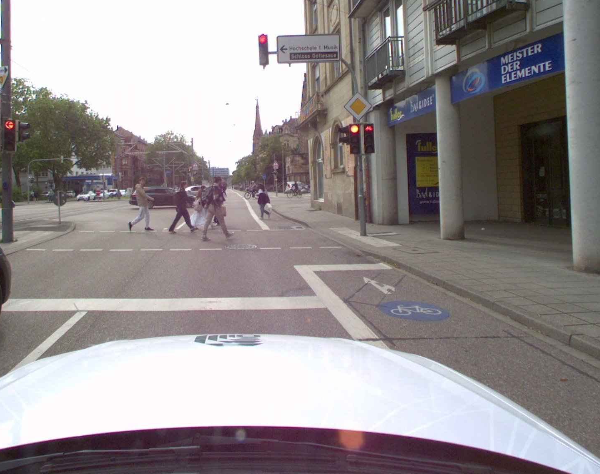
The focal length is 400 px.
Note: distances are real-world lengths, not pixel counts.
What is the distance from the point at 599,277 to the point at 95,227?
13826 millimetres

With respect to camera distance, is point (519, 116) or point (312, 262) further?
point (519, 116)

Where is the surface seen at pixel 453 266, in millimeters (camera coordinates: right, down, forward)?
(2355, 414, 7185)

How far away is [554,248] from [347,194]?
8.30m

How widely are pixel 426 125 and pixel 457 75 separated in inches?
175

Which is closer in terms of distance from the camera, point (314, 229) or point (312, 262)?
point (312, 262)

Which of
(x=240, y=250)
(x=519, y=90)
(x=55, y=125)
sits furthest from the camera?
(x=55, y=125)

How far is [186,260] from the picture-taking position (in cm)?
782

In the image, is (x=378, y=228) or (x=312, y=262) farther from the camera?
(x=378, y=228)

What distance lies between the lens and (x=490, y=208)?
14.7m

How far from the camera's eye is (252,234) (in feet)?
39.6

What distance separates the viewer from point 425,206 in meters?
14.4

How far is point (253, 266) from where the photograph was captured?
24.2 feet

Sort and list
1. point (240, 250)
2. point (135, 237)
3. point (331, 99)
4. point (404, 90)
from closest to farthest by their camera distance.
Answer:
point (240, 250) < point (135, 237) < point (404, 90) < point (331, 99)

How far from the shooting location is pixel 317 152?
73.3 ft

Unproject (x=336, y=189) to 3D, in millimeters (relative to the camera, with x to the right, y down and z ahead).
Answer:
(1420, -2096, 18100)

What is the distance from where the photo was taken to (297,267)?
7279mm

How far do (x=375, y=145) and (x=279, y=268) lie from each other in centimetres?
806

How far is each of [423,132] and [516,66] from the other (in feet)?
19.6

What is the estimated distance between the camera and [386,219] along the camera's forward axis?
553 inches

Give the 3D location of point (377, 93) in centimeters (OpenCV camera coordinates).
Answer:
(243, -466, 1345)

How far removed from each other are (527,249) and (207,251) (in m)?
6.33

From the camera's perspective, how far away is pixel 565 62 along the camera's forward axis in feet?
21.8
